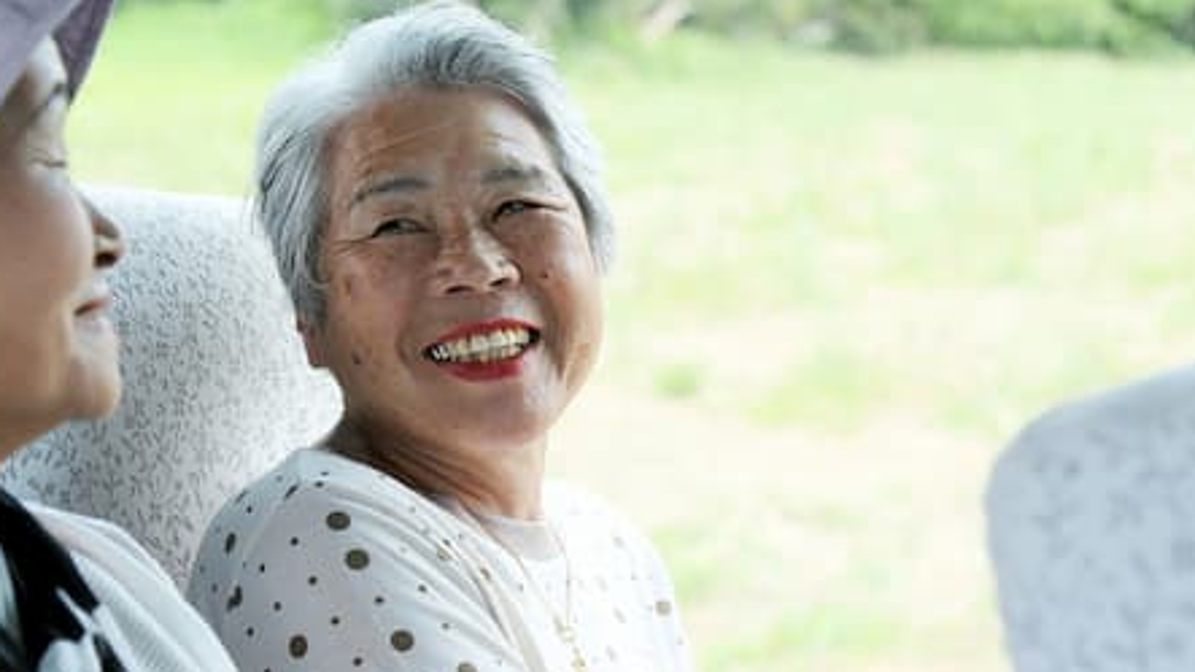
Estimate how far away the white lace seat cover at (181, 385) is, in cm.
165.3
